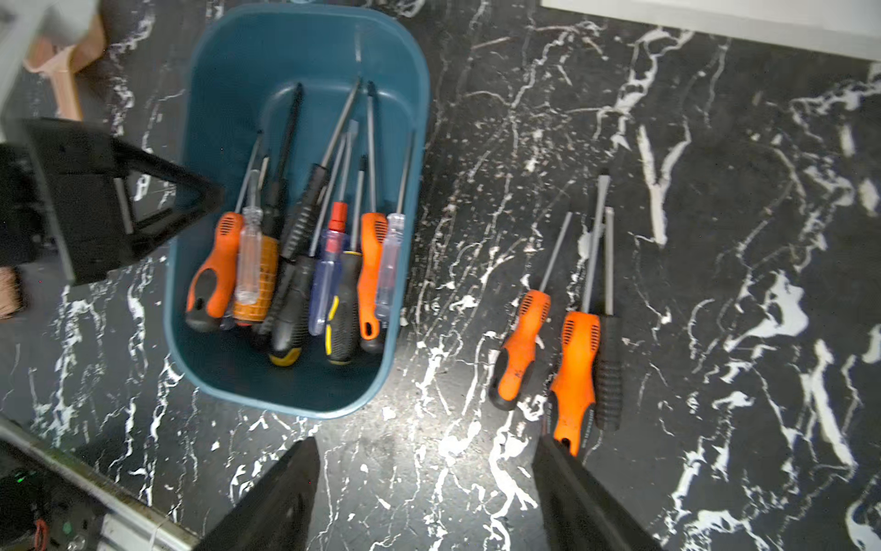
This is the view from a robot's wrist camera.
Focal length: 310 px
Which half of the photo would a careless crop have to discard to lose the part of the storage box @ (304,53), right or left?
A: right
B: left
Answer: B
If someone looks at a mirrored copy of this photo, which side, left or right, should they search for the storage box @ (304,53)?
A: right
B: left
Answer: A
